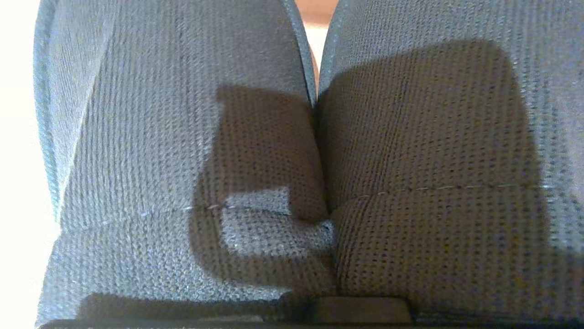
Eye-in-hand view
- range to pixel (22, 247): 21 cm
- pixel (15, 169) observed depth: 21 cm
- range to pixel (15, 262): 21 cm
